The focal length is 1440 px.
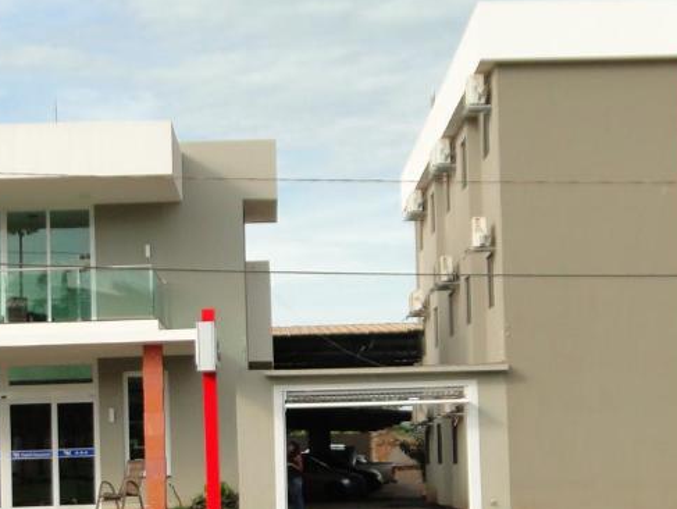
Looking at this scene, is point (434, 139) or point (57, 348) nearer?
point (57, 348)

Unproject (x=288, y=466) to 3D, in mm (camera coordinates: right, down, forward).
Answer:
(-965, 4092, 27532)

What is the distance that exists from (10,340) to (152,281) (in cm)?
283

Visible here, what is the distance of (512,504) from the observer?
24.7 m

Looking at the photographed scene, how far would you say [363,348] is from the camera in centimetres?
4318

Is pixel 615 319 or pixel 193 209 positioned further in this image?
pixel 193 209

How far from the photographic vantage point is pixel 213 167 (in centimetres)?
3040

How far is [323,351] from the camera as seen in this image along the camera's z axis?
4309 cm

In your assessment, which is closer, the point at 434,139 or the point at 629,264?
the point at 629,264

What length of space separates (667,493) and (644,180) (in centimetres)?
555

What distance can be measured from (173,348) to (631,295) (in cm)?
887

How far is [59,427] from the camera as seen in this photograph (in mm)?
28948

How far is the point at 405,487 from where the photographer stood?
141 ft

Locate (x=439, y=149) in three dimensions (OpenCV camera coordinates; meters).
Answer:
(2.27, -2.34, 32.33)

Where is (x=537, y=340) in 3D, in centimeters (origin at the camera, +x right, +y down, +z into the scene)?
(350, 151, 2534)

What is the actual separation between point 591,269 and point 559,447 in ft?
10.6

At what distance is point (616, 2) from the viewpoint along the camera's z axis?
26062 mm

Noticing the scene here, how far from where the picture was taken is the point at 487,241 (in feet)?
87.2

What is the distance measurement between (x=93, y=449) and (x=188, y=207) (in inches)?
213

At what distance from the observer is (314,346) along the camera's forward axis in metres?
43.0

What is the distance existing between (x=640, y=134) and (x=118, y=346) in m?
10.4
